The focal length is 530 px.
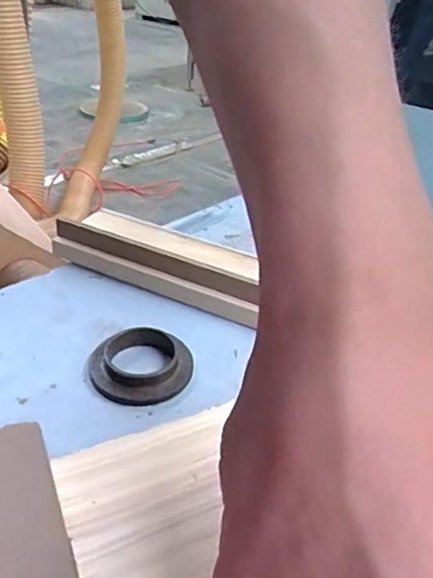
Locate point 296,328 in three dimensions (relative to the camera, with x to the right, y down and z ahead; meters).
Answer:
(0.018, 0.009, 0.124)

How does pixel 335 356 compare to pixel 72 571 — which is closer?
pixel 335 356

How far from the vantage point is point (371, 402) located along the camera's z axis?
11.7cm

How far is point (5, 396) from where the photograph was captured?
0.275 m

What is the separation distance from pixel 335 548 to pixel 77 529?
0.418 feet

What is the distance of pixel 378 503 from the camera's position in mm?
115

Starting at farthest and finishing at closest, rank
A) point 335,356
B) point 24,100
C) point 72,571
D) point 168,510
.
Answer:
point 24,100, point 168,510, point 72,571, point 335,356

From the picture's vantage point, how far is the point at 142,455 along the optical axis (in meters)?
0.245

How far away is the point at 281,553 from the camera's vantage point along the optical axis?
0.127 metres

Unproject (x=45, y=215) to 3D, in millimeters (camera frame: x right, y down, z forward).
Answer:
(-616, -265, 1892)

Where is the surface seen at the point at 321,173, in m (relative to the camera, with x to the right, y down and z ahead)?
(0.024, -0.027, 0.122)

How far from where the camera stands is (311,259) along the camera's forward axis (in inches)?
4.73

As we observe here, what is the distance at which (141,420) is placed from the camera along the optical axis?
267 millimetres

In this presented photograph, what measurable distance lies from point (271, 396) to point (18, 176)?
2.064m

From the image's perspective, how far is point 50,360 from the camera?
0.296 m

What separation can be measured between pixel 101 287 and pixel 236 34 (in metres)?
0.244

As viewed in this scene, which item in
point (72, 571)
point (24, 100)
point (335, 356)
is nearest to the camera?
point (335, 356)

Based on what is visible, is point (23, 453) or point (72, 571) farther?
point (23, 453)

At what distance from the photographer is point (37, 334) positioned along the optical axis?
317mm

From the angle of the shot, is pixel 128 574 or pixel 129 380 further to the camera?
pixel 129 380

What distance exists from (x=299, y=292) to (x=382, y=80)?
6.0cm

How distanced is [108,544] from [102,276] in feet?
0.630

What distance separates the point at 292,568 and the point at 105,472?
13.0 cm
